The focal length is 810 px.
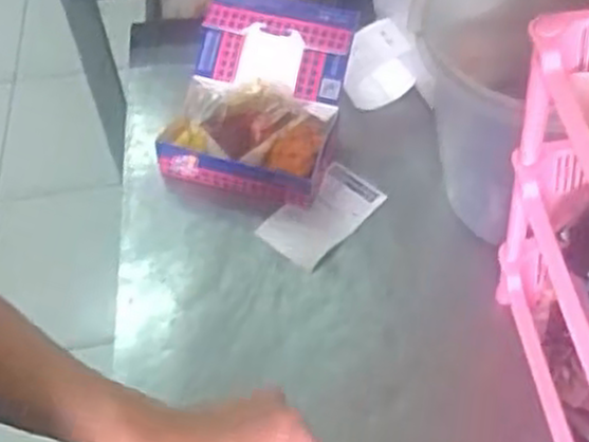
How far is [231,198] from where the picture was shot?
3.013ft

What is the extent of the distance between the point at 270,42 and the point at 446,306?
1.187ft

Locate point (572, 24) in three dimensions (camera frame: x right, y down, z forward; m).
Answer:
(0.193, -0.135, 0.538)

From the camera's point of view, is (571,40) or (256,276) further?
(256,276)

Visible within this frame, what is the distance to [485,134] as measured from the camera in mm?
709

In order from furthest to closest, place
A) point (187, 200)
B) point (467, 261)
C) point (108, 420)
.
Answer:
point (187, 200) → point (467, 261) → point (108, 420)

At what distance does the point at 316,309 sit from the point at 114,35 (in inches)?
20.17

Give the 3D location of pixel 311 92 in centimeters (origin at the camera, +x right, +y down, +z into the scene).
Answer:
(2.0, -14.9, 93.3)

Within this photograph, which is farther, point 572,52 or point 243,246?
point 243,246

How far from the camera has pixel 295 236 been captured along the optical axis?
34.83 inches

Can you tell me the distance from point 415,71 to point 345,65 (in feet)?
0.35

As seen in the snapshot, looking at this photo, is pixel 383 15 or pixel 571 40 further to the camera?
pixel 383 15

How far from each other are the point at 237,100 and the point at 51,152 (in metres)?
1.45

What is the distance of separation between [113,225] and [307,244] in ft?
4.08

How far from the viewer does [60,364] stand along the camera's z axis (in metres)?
0.50

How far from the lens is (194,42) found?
1053 mm

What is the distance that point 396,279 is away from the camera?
84.6cm

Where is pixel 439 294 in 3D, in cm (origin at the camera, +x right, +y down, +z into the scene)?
(14.8, 7.4, 83.3)

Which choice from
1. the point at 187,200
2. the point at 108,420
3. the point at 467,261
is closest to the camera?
the point at 108,420

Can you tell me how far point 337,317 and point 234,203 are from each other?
18.7cm

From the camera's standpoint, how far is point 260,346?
32.19 inches

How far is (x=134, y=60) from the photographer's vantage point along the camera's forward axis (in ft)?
3.52

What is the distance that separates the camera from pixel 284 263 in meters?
0.87
